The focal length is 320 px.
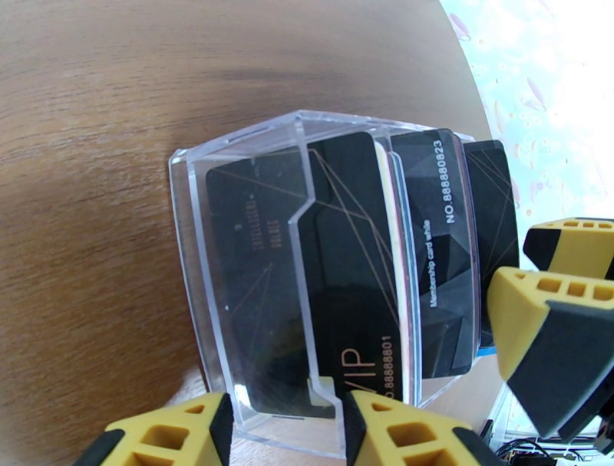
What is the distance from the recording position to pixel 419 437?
66mm

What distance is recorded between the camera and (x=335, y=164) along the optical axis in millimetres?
82

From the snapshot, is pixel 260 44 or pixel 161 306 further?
pixel 260 44

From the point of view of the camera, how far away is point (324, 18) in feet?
0.529

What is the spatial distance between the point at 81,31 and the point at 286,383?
14.2cm

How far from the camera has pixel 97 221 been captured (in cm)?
8.4

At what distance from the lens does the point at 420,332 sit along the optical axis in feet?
0.301

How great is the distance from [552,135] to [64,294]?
617 mm

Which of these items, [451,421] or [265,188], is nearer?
[451,421]

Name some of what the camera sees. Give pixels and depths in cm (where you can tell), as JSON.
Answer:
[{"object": "credit cards", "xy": [345, 253], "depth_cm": 8.3}, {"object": "clear plastic rack", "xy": [189, 231]}]

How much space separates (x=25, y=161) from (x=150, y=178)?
44 mm

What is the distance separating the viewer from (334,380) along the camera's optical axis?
8.7 cm

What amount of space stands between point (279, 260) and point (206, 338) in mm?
40

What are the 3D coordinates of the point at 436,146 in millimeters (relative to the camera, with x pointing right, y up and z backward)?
(46, 30, -92)

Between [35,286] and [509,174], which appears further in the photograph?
[509,174]

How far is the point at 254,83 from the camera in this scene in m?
0.125

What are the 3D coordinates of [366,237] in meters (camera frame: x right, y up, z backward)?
(0.019, 0.001, -0.081)

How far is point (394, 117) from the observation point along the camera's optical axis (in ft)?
0.643
